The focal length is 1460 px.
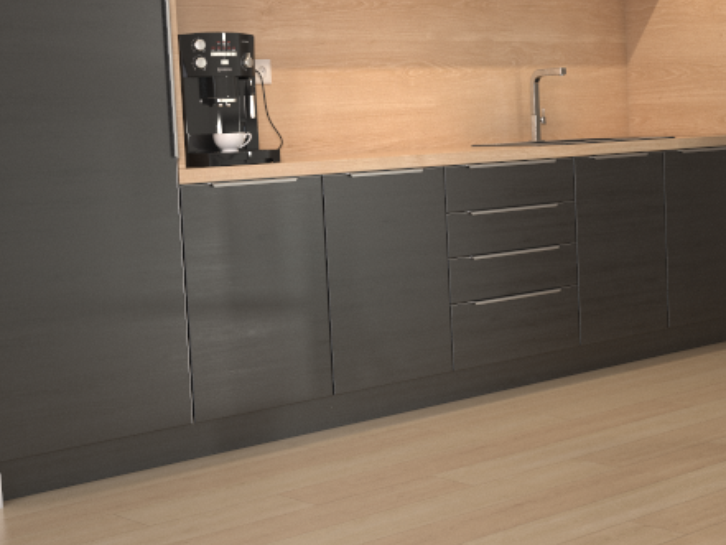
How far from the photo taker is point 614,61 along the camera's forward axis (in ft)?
20.3

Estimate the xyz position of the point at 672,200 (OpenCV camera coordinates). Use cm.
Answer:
(120, -28, 557)

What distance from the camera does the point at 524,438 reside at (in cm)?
435

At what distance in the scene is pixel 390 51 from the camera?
544 centimetres

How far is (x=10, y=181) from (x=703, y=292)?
291cm

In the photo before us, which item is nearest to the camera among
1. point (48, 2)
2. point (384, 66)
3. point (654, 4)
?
point (48, 2)

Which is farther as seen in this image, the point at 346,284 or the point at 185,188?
the point at 346,284

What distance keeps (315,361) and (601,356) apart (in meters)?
1.37

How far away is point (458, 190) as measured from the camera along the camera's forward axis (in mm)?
4888

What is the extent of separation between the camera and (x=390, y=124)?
5.46m

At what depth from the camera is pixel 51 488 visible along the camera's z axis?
4.10 meters

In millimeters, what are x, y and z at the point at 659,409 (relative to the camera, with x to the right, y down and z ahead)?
(956, 442, 4652)

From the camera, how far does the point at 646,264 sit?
5.50 meters

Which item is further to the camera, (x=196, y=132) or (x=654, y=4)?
(x=654, y=4)

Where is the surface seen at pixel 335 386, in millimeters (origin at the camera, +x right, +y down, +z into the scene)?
(-84, 355, 4611)

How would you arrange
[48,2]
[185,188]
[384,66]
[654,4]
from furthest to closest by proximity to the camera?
[654,4] > [384,66] > [185,188] > [48,2]

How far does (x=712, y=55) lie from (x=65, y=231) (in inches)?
118

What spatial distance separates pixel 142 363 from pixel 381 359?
2.81 ft

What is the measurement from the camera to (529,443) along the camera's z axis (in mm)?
4283

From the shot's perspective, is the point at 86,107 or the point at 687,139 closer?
the point at 86,107

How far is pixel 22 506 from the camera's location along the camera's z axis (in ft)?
12.9

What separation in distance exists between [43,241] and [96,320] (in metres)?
0.27

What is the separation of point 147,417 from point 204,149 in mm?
824
